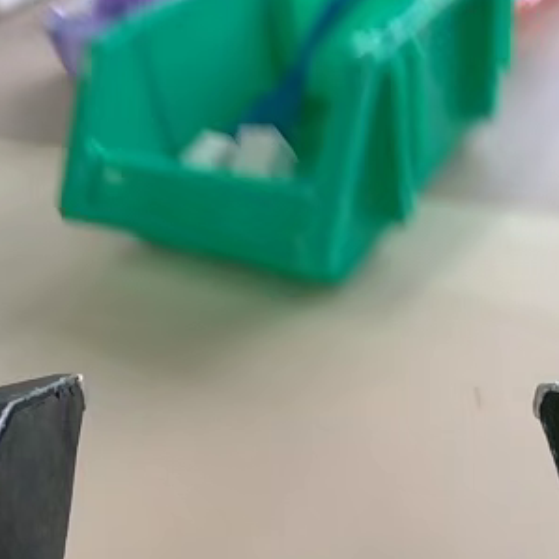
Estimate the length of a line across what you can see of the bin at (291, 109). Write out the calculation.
Actual size ~ 15.9 cm
Edge pixels: (75, 109), (492, 109)
Apparent size = 492 - 75 = 417 px
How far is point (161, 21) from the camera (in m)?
0.281
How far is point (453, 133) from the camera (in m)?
0.279
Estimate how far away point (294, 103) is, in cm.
30.9
